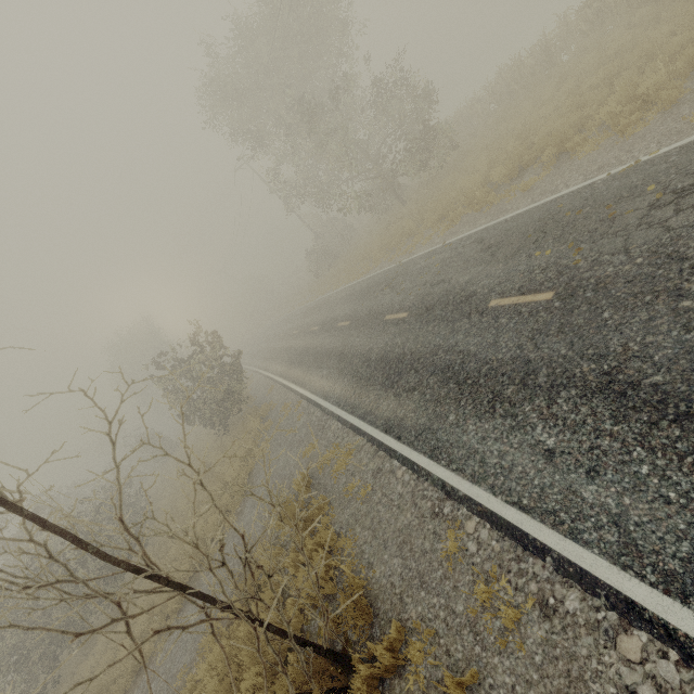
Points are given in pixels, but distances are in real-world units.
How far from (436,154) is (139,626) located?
78.8 feet

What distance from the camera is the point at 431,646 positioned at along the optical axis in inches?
165

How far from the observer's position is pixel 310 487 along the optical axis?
9086mm

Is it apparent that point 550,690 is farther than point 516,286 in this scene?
No

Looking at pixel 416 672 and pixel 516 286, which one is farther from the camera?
pixel 516 286

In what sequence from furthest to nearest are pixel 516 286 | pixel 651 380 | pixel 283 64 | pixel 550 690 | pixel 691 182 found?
pixel 283 64 > pixel 516 286 > pixel 691 182 > pixel 651 380 > pixel 550 690

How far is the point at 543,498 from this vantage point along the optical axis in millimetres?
4098

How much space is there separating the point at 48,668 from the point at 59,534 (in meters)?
17.4

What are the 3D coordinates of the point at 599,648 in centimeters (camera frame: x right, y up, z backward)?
(222, -266, -306)

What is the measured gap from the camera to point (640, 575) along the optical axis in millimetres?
3047

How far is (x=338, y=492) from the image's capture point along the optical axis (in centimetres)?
789

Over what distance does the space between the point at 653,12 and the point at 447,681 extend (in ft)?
59.8

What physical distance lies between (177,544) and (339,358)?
978cm

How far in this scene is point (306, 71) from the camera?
18.7 metres

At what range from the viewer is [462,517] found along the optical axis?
4957 millimetres

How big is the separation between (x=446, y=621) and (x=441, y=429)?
278 cm

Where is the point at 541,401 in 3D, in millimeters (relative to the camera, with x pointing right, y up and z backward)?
(2756, -776, -4914)

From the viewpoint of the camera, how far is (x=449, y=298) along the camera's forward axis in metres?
9.20

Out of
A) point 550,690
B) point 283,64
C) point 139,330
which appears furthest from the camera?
point 139,330

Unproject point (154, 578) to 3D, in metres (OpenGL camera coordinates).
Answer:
(-2.09, -2.52, -3.77)

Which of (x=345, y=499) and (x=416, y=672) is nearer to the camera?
(x=416, y=672)
